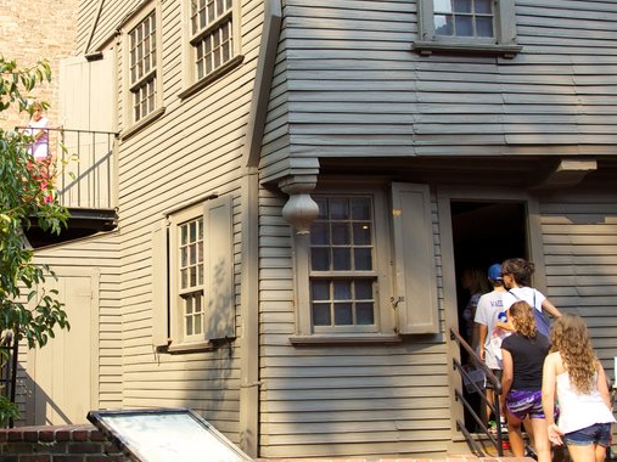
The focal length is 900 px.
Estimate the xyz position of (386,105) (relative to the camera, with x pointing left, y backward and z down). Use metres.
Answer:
(-0.76, -9.10, -1.26)

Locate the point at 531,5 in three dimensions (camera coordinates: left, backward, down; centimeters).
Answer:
(-233, -979, -238)

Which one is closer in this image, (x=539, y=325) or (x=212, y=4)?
(x=539, y=325)

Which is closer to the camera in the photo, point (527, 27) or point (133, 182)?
point (527, 27)

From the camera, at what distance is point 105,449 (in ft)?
21.1

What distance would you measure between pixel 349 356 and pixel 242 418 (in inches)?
49.0

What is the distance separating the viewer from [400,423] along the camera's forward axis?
8978 millimetres

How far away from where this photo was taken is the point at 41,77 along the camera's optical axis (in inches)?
245

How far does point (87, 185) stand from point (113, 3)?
9.76 ft

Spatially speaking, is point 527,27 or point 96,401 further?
point 96,401

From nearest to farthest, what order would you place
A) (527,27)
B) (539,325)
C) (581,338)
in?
(581,338)
(539,325)
(527,27)

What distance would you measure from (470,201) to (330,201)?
5.04ft

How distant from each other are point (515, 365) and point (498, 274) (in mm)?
1846

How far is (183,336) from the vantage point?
10677 millimetres

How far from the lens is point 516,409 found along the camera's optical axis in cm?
761

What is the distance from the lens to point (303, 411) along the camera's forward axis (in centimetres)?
885

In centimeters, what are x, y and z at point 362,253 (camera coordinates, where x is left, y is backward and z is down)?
(-55, -943, 24)

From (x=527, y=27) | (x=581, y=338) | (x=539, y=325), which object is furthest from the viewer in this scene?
(x=527, y=27)

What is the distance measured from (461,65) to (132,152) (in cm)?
496

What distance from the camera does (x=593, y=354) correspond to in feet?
22.1

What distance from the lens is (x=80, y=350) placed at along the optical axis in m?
12.3

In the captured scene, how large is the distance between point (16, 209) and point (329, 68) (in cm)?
399

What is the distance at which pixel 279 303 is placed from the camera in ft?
29.8
